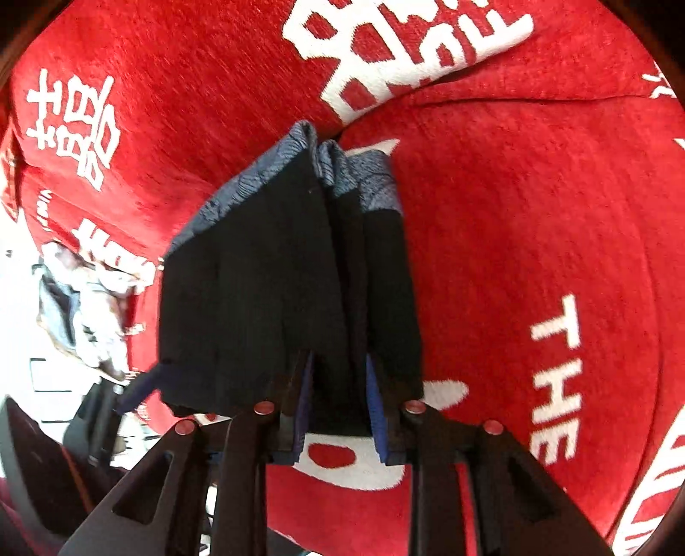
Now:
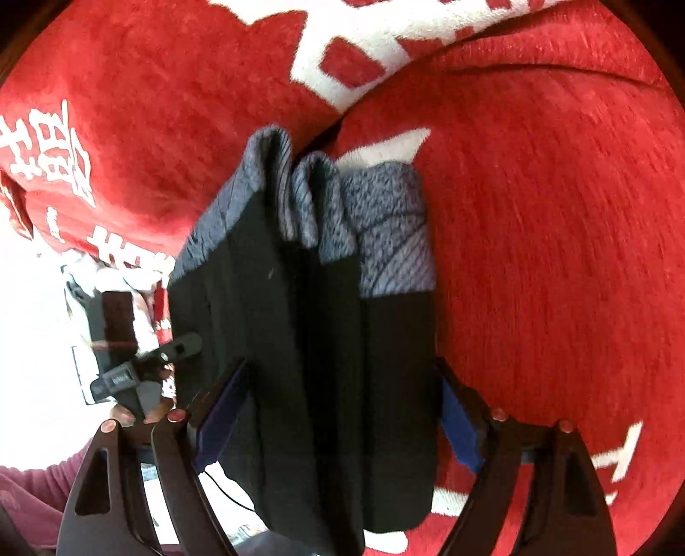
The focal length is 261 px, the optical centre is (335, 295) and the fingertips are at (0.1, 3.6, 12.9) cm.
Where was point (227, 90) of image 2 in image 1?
[276, 98]
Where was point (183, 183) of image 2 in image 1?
[214, 164]
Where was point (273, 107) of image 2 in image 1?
[305, 115]
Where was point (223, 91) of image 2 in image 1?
[273, 98]
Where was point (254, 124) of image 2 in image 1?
[289, 124]
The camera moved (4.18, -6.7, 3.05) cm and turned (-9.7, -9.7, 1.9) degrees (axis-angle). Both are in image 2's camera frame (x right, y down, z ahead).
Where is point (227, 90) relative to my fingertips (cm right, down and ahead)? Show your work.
Same point in image 1: (276, 98)
Lens distortion: too large to triangulate
Estimated depth: about 12.0 cm
Right of the camera: about -7.1 cm
Down from the camera: about -13.5 cm
From the fingertips = (right, down, depth) - fingertips = (-7.1, -13.5, 12.0) - (0.1, 3.6, 12.9) = (-7.2, -17.1, -0.9) cm
Between the fingers? no
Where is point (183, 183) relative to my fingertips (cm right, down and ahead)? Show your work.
Same point in image 1: (214, 164)
Lens distortion: too large to triangulate
Estimated depth: about 19.7 cm
Right of the camera: about -14.2 cm
Down from the camera: about -10.5 cm
From the fingertips = (right, down, depth) - fingertips = (-14.2, -10.5, 19.7) - (0.1, 3.6, 12.9) = (-14.3, -14.1, 6.8) cm
Between the fingers? no
